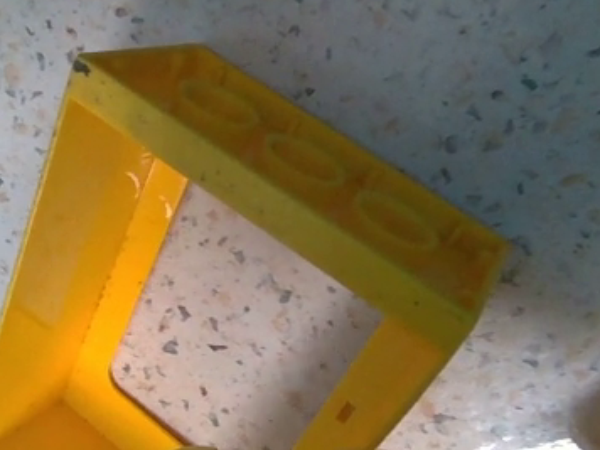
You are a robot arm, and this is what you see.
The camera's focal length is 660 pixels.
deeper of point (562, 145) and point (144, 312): Point (144, 312).
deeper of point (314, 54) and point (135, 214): Point (135, 214).
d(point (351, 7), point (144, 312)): 3.0 inches.
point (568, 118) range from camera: 3.9 inches.
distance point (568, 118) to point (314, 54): 1.6 inches.
